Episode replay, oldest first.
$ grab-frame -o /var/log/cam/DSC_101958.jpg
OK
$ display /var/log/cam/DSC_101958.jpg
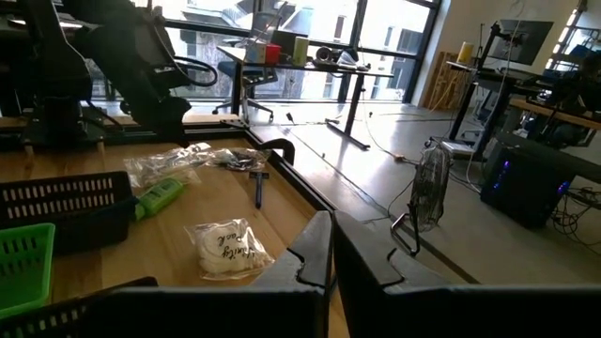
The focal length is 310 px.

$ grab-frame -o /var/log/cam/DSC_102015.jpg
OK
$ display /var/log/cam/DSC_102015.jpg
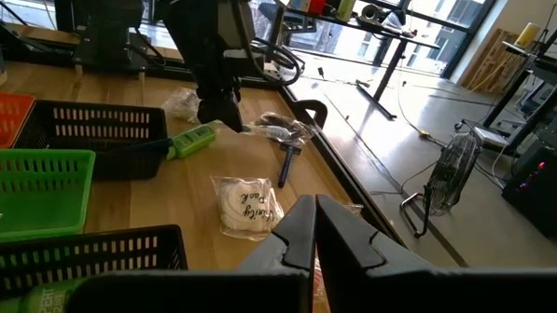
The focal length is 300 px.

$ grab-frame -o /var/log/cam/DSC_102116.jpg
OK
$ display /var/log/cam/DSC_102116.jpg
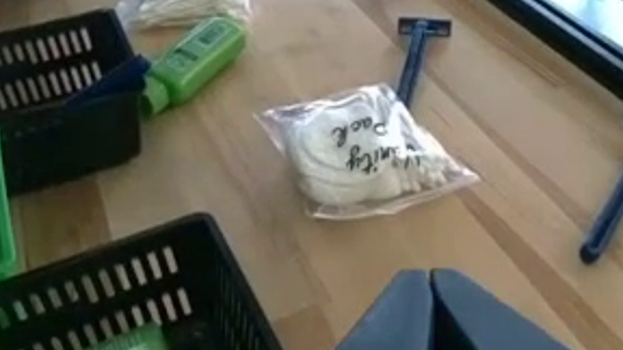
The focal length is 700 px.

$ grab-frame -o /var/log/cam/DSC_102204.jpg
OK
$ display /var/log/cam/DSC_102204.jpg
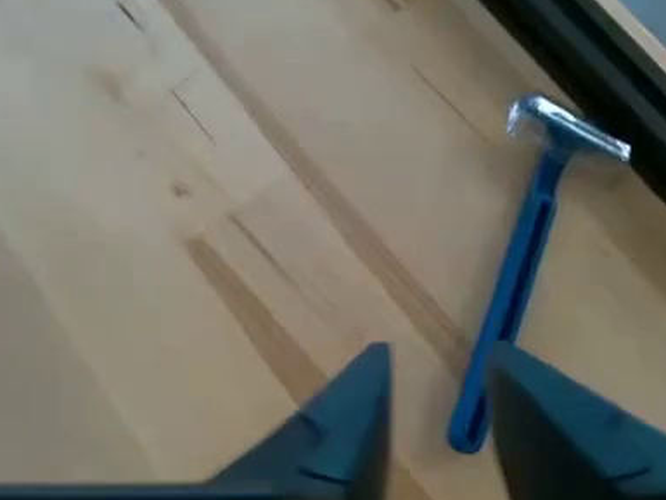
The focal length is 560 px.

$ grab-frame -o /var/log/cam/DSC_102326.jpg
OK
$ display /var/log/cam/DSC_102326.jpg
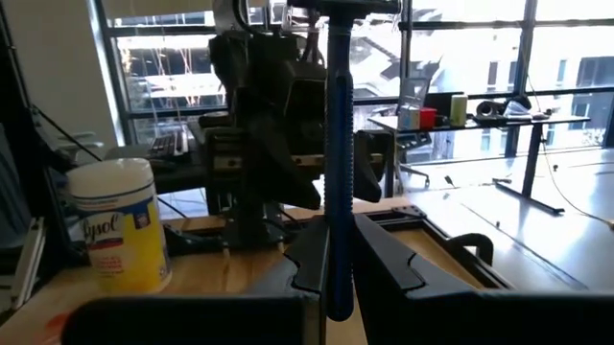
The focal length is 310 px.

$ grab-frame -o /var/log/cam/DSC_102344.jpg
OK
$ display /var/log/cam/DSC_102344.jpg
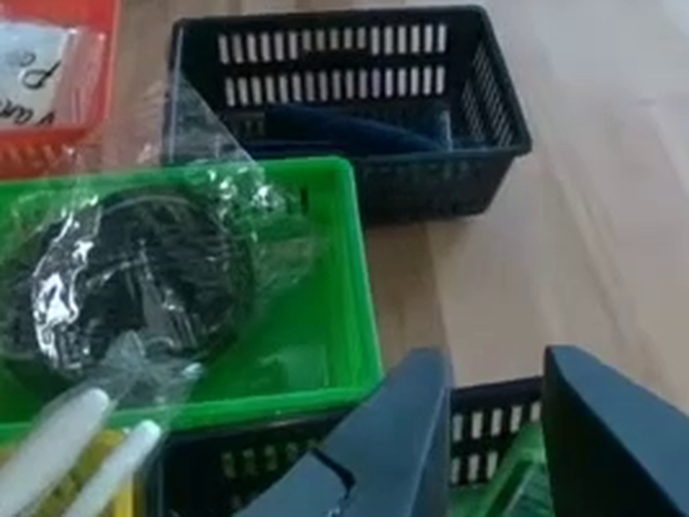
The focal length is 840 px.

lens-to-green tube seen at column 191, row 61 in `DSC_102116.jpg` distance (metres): 0.47
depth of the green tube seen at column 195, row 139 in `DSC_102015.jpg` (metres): 0.47
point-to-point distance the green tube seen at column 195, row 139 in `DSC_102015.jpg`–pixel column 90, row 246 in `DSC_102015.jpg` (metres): 0.23
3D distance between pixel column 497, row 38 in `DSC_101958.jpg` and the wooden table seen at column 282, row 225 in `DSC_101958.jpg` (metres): 3.49
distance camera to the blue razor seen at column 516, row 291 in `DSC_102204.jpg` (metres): 0.17
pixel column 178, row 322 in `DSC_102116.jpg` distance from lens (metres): 0.32
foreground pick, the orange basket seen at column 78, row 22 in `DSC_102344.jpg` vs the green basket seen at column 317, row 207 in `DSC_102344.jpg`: green basket
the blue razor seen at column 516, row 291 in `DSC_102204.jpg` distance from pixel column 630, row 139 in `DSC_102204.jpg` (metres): 0.07
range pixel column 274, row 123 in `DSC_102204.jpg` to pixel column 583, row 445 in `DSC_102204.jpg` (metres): 0.16
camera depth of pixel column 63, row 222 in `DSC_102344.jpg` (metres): 0.32
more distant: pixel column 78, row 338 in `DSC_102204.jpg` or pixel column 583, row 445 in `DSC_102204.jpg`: pixel column 78, row 338 in `DSC_102204.jpg`
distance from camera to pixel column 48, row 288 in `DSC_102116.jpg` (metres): 0.29
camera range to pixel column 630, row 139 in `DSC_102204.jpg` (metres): 0.18
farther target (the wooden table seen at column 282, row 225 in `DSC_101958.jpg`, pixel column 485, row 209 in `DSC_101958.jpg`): pixel column 485, row 209 in `DSC_101958.jpg`
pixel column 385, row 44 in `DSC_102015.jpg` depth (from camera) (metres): 4.05
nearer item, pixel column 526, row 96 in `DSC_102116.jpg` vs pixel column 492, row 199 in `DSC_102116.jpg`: pixel column 492, row 199 in `DSC_102116.jpg`
